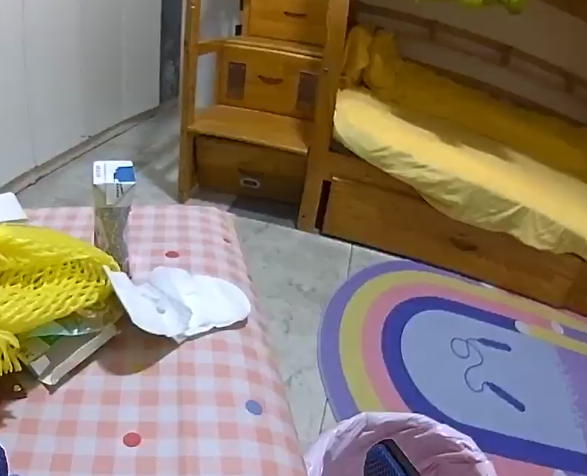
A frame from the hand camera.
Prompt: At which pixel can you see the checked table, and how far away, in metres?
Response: (164, 408), 0.301 m

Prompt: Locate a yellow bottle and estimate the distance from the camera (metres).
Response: I can't answer that: there isn't a yellow bottle in the photo.

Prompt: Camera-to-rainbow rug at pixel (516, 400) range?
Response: 0.993 m

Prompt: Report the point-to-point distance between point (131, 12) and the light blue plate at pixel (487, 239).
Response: I can't spot any light blue plate.

